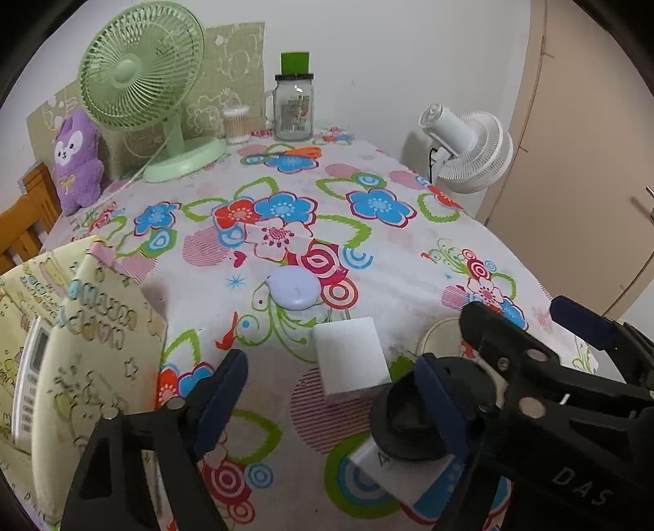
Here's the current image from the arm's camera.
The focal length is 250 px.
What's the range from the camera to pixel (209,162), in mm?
362
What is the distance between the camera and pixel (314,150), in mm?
396
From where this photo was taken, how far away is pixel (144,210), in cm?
27.3
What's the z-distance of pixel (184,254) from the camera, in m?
0.219
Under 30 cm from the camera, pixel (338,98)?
No.
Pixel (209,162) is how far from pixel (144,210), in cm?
14.9
